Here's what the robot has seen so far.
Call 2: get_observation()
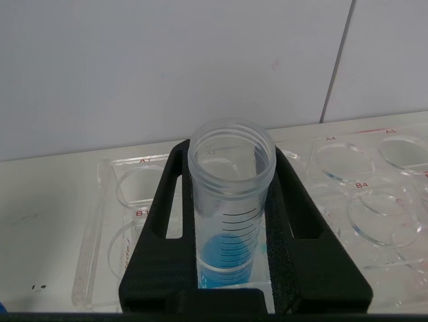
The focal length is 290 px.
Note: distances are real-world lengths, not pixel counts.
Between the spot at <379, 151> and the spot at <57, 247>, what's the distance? 30.6 centimeters.
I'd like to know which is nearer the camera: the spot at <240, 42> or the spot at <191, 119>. The spot at <240, 42>.
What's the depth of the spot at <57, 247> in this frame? 22.6 centimeters.
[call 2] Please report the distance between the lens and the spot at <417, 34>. 25.3 centimeters.
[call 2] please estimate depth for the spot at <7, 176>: 28.1 centimeters.
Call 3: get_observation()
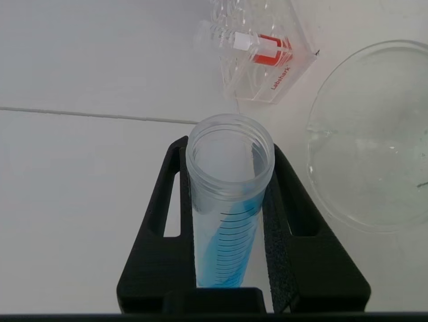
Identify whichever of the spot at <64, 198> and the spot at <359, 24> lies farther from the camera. The spot at <64, 198>.
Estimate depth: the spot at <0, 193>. 33.9 centimeters.
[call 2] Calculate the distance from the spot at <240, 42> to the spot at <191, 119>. 8.3 centimeters.
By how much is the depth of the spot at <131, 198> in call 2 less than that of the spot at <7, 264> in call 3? 5.6 centimeters.
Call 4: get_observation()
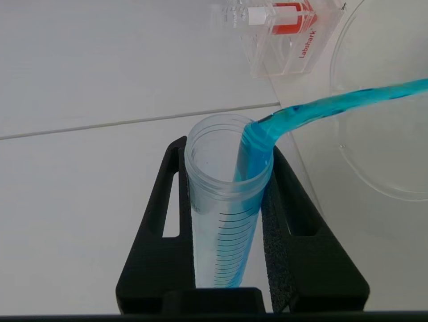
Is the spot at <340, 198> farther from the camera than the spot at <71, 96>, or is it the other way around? The spot at <71, 96>.
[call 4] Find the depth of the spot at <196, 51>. 49.5 centimeters.
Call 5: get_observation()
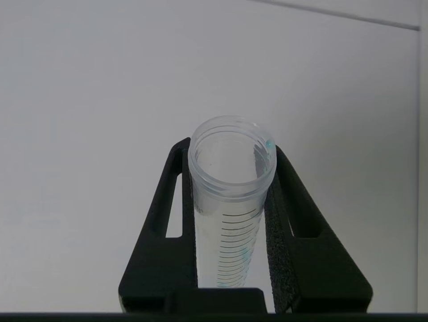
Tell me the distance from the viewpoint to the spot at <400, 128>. 35.1 centimeters.
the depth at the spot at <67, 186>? 31.1 centimeters.
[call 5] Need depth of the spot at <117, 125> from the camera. 33.0 centimeters.
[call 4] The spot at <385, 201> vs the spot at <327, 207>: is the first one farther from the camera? No.
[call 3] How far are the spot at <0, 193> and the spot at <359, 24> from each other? 44.2 centimeters.
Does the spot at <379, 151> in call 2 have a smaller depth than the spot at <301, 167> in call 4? Yes.
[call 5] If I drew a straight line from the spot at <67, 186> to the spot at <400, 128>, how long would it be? 39.2 centimeters.
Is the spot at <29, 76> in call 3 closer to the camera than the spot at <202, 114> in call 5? No.
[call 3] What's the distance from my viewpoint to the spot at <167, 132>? 43.8 centimeters.
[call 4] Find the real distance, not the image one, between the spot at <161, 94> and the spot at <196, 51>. 10.5 centimeters.
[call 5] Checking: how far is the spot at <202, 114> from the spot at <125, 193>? 12.7 centimeters.
